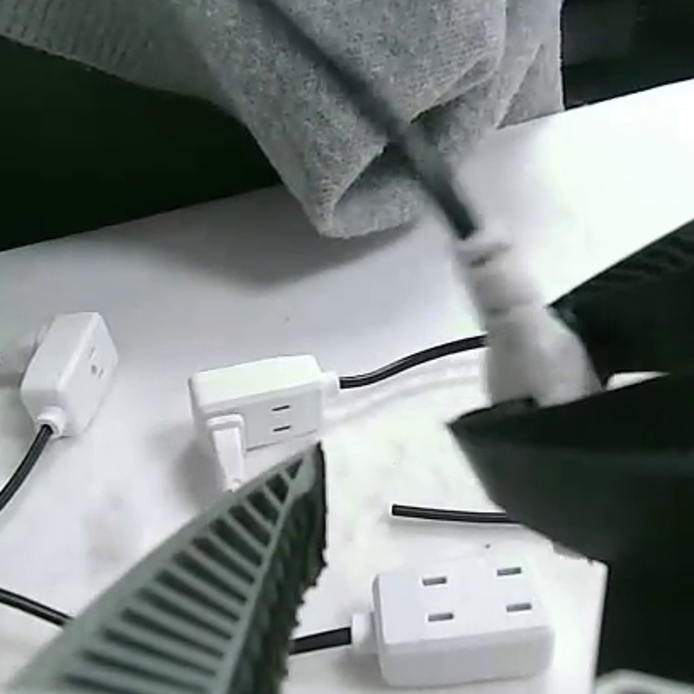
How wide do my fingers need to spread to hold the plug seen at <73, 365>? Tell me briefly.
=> About 27 millimeters.
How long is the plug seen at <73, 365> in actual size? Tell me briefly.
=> Somewhere around 44 millimeters.
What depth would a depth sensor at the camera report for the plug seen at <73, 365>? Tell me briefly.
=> The depth is 262 millimeters.
